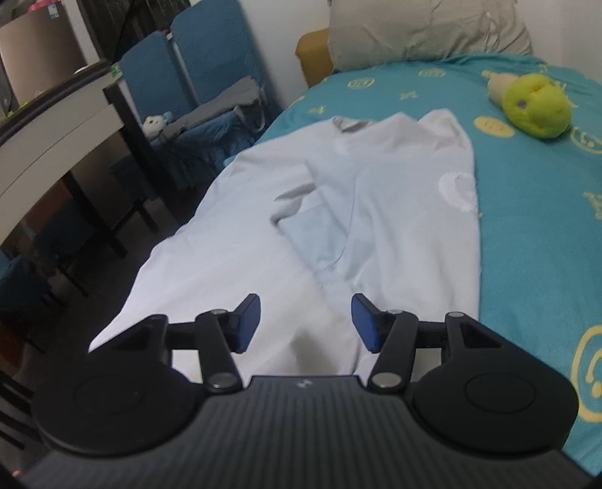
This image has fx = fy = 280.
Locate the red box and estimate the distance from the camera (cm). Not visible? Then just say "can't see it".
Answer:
can't see it
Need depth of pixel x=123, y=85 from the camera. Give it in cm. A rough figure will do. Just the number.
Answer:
120
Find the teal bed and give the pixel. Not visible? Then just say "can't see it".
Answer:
x=526, y=225
